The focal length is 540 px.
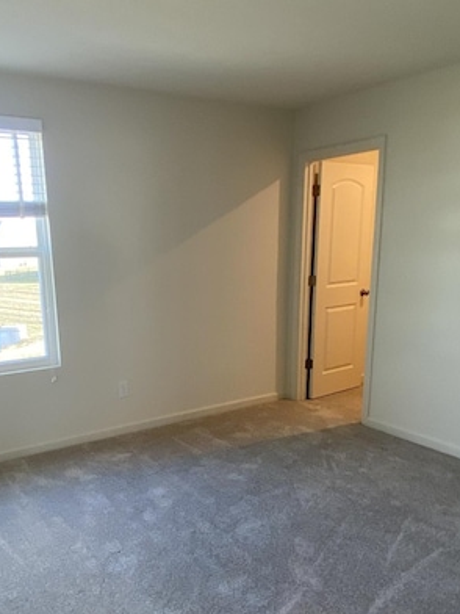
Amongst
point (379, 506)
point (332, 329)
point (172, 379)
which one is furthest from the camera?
point (332, 329)

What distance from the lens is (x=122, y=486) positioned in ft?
10.4

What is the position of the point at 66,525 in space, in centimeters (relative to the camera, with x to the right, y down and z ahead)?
(-87, 116, 268)

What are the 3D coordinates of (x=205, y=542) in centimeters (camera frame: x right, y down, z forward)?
(-13, 118, 257)

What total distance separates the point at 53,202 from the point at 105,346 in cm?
107

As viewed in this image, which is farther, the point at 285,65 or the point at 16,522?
the point at 285,65

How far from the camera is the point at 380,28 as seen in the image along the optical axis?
9.76 feet

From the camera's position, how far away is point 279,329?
500 cm

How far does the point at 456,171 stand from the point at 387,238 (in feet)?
2.05

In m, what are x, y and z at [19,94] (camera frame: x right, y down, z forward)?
(-1.34, -1.31, 3.46)

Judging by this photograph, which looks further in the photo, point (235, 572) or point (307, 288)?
point (307, 288)

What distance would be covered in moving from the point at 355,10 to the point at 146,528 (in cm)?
266

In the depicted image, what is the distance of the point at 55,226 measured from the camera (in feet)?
11.9

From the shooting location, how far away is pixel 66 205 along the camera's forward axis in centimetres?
367

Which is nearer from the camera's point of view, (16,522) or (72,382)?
(16,522)

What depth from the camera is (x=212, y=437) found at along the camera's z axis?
4.02 meters

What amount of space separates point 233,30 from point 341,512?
8.33ft

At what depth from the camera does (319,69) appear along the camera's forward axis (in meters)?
3.65

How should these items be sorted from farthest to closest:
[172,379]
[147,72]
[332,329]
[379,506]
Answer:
[332,329] → [172,379] → [147,72] → [379,506]

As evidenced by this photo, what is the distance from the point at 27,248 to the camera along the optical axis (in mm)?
3544

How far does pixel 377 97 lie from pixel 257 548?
10.4 ft

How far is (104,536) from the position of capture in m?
2.59

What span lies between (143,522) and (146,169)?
8.15ft
